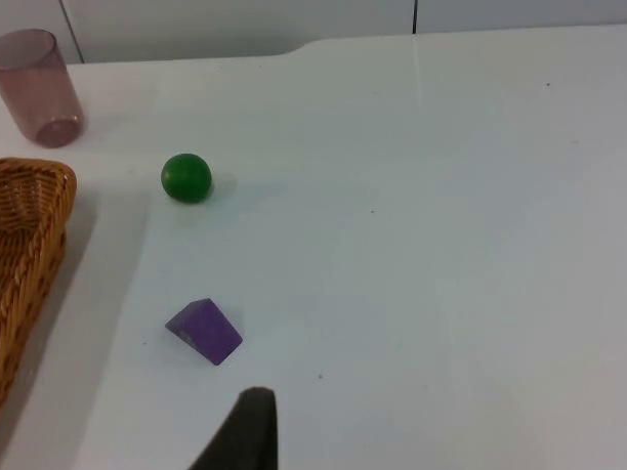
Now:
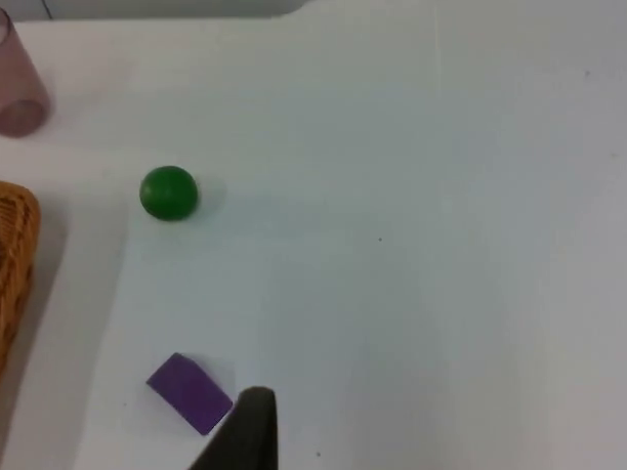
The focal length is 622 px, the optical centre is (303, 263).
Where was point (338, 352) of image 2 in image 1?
[339, 298]
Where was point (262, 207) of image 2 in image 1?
[269, 191]
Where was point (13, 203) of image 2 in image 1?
[54, 174]
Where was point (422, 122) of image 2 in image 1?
[408, 125]
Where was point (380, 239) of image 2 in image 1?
[374, 211]
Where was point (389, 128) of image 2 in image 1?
[380, 131]
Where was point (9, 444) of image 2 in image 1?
[39, 379]
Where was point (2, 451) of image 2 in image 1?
[32, 384]
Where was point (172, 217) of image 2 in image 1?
[190, 200]
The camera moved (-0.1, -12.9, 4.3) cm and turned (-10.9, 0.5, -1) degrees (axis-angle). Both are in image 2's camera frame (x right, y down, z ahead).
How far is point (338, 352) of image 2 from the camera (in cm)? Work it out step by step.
Same point in image 1: (339, 298)
Lens distortion: small
Without the rotation = (339, 298) rotated by (10.9, -0.5, 1) degrees = (334, 180)
Disparity in y = 180 - 352 = -172 px
Pixels from centre = 180 - 263 = -83 px
Depth = (focal length * move down - pixels from centre * move ahead) / disparity = (622 * (-12.9) - (-83) * 4.3) / (-172) = (-8023.8 - (-356.9)) / (-172) = -7666.9 / (-172) = 44.6 cm
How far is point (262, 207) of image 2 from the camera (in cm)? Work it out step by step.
Same point in image 1: (269, 191)
Lens distortion: small
Without the rotation = (269, 191) rotated by (10.9, -0.5, 1) degrees = (264, 66)
Disparity in y = 66 - 207 = -141 px
Pixels from centre = 66 - 263 = -197 px
Depth = (focal length * move down - pixels from centre * move ahead) / disparity = (622 * (-12.9) - (-197) * 4.3) / (-141) = (-8023.8 - (-847.1)) / (-141) = -7176.7 / (-141) = 50.9 cm
